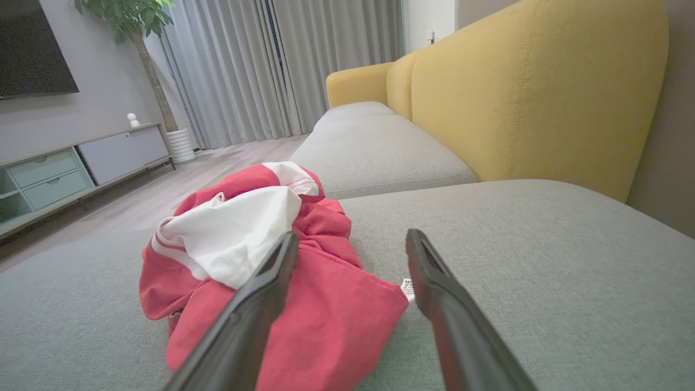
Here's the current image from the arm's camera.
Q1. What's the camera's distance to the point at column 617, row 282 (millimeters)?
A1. 223 mm

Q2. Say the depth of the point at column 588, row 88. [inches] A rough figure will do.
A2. 19 in

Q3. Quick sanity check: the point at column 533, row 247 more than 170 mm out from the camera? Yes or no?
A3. yes

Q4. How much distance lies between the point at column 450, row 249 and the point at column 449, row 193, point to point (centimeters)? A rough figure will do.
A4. 17 cm

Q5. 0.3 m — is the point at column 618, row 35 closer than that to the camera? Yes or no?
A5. no

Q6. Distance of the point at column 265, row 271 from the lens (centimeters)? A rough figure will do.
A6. 9 cm

